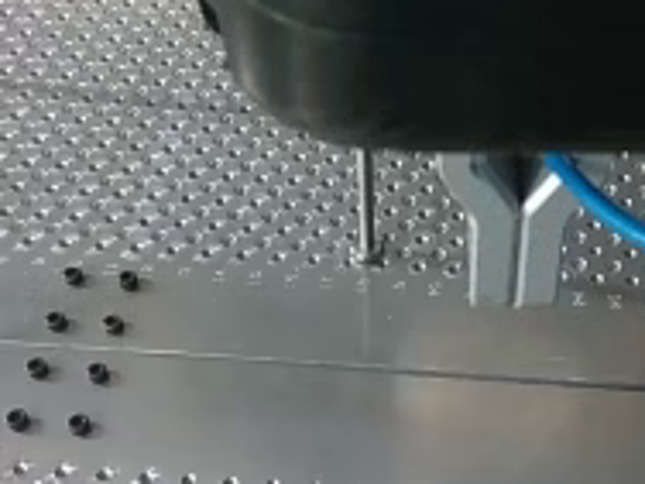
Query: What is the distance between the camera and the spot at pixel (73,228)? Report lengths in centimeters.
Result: About 61.7 cm.
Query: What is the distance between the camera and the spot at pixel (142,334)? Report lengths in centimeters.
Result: About 56.5 cm.
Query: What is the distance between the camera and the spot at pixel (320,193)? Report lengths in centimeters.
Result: About 62.6 cm.
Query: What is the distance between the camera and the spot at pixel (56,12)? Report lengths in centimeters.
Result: About 75.0 cm.
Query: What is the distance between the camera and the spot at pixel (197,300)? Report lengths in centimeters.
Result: About 57.8 cm.
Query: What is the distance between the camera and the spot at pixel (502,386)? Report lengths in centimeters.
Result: About 53.1 cm.
